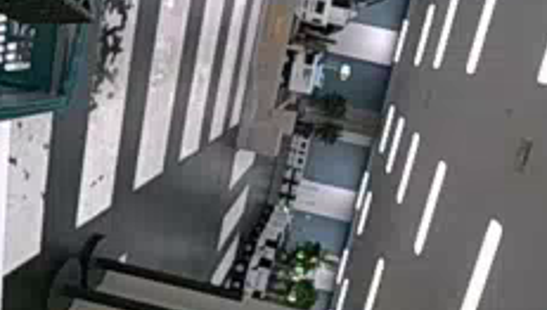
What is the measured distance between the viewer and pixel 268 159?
37.586ft

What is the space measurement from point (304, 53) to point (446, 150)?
3451mm

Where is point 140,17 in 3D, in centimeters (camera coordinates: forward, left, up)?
(282.8, 71.7, 74.4)

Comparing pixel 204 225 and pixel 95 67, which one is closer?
pixel 95 67

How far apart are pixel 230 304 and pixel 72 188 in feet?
4.169

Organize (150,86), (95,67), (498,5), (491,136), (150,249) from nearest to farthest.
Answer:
(95,67), (150,86), (150,249), (491,136), (498,5)

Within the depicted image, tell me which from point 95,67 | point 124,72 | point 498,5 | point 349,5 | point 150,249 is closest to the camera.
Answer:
point 95,67

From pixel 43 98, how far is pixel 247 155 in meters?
7.520

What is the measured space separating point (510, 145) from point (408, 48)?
334.23 inches

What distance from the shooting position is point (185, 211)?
4.890 metres

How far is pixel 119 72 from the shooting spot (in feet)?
9.021

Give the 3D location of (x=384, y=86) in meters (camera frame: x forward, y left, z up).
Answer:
(14.062, -3.051, 1.873)

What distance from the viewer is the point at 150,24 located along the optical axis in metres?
2.997

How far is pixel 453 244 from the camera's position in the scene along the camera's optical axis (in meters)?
5.193

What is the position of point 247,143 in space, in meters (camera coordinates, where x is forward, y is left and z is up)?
(6.802, 0.338, 0.151)

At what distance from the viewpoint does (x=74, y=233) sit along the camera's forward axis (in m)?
2.659

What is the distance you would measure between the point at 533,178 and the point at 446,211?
213.8cm

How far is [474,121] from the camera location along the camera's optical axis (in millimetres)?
5553

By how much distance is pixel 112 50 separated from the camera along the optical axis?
2610 millimetres

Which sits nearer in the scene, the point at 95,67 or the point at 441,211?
the point at 95,67

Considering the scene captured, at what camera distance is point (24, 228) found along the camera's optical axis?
2180mm

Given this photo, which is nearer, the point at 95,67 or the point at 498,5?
the point at 95,67

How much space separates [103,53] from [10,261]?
1.038 metres
